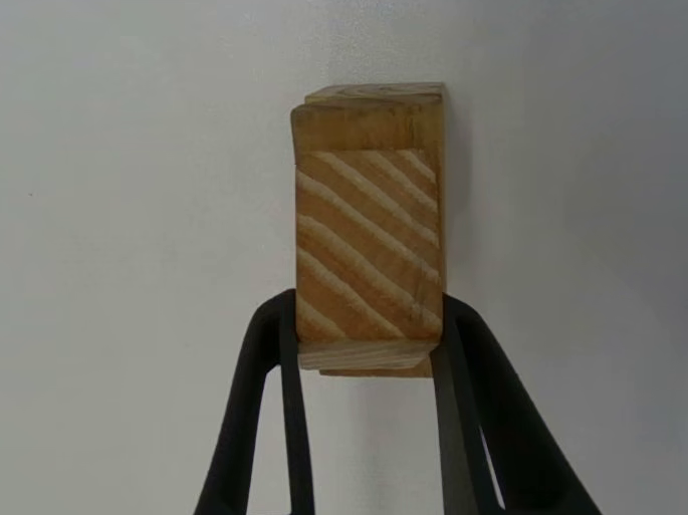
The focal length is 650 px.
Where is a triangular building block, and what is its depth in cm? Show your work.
Location: (370, 244)
Edge pixels: (296, 231), (443, 230)
Size in the image = √((443 − 296)² + (231 − 230)²) = 147 px
Actual size ≈ 2.5 cm
Depth = focal length × actual size ÷ size in the image = 650 × 2.5 ÷ 147 = 11.1 cm
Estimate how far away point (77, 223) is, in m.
0.19
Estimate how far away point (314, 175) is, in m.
0.11
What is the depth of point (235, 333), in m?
0.20
